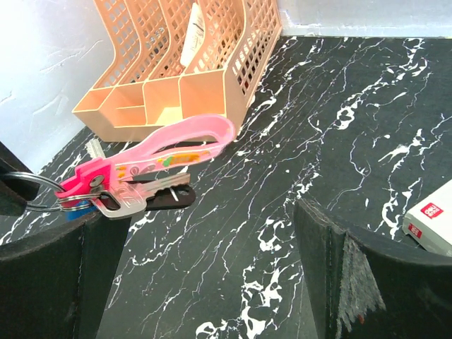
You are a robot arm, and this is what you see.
State the lateral offset of the small white box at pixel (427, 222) with respect to the gripper tips. Roughly is fine.
right: 18 centimeters
The small white box: still ahead of the fingertips after they advance 1 centimeter in the direction they face? Answer yes or no.
yes
